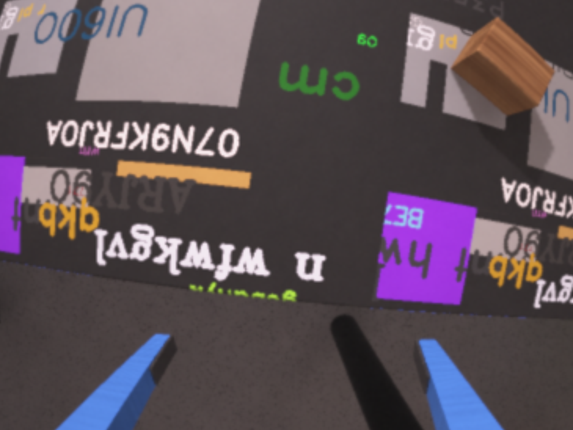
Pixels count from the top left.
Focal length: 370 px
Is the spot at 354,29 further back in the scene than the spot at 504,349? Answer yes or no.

no

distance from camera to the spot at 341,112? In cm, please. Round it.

23 cm

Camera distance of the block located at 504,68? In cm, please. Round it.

19 cm

